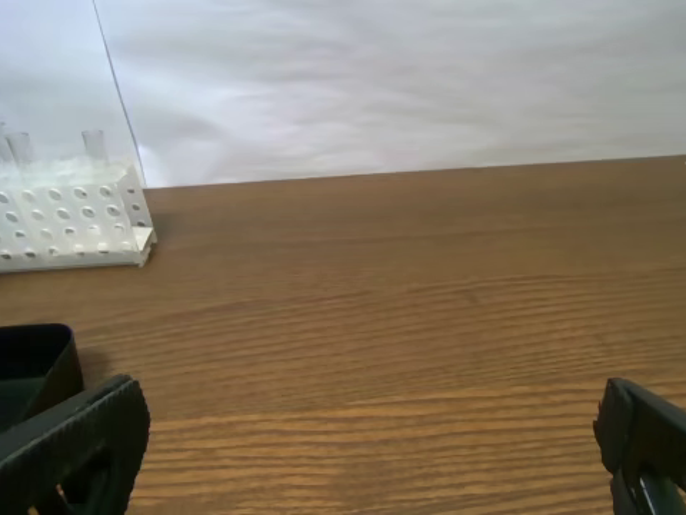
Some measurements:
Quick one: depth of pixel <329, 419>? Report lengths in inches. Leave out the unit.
11.7
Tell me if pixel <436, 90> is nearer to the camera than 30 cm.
No.
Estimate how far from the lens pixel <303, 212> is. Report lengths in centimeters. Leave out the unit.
54.5
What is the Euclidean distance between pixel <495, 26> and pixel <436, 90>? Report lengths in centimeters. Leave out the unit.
9.7
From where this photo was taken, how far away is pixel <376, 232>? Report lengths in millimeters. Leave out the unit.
498
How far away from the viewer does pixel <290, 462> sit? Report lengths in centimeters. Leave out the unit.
27.3
